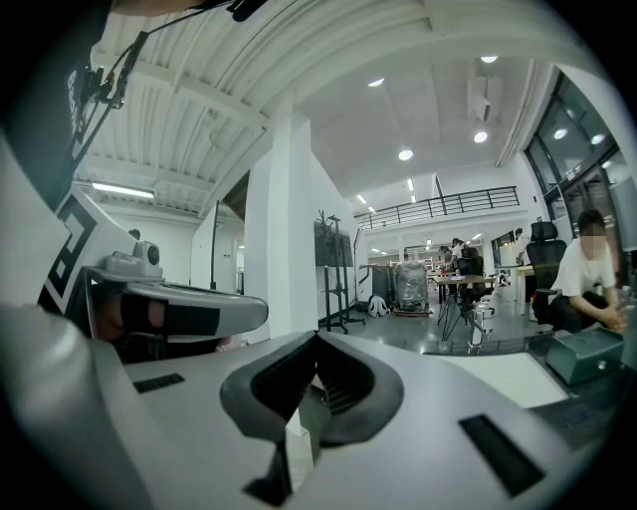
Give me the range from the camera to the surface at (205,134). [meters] roughly 1.29 metres
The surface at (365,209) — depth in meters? roughly 8.48 metres
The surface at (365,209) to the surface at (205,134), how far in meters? roughly 8.41 metres
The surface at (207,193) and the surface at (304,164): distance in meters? roughly 2.36 metres
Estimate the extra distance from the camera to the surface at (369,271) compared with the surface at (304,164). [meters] roughly 2.17 metres
